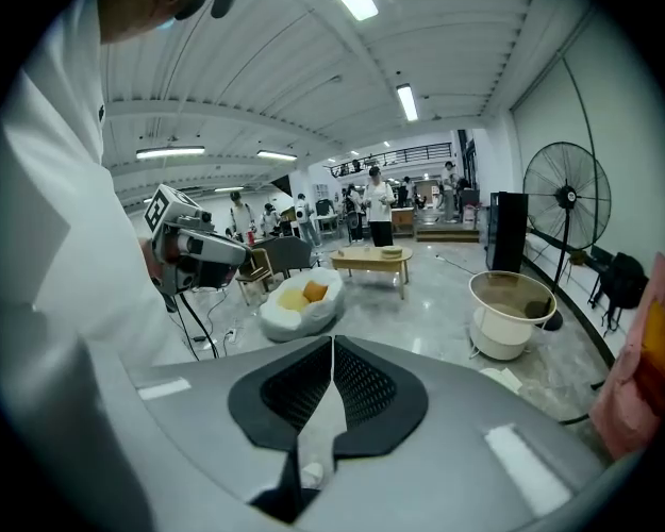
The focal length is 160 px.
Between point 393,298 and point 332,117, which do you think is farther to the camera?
point 332,117

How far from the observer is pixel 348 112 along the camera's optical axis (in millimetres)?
2334

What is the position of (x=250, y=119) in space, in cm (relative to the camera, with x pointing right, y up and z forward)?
(-137.4, 239.5, 188.2)

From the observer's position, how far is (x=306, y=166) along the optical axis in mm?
5018

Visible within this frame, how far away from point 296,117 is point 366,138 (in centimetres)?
217.0

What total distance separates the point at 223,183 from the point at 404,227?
6218mm

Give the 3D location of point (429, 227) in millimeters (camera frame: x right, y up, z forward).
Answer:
(2471, 979, 3625)

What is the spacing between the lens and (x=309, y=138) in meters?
3.075

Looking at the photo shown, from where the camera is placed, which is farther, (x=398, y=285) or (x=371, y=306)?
(x=398, y=285)

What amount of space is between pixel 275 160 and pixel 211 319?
15.621 ft

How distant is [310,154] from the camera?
4204mm

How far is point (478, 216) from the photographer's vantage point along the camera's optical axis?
9.478 ft

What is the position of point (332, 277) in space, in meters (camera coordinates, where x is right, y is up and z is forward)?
(0.000, -0.111, 1.581)

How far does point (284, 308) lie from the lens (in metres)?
1.506

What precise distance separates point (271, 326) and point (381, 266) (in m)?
1.192

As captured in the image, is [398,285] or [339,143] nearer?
[398,285]

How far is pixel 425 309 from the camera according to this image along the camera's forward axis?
140.2 cm

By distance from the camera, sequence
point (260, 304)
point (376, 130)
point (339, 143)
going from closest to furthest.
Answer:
point (260, 304)
point (376, 130)
point (339, 143)

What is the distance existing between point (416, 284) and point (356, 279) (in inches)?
32.76

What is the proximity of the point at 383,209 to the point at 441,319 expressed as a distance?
186.7cm

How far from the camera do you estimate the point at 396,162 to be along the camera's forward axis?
15.269 feet

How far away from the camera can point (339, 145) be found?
4011 millimetres

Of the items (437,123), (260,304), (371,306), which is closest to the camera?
(371,306)
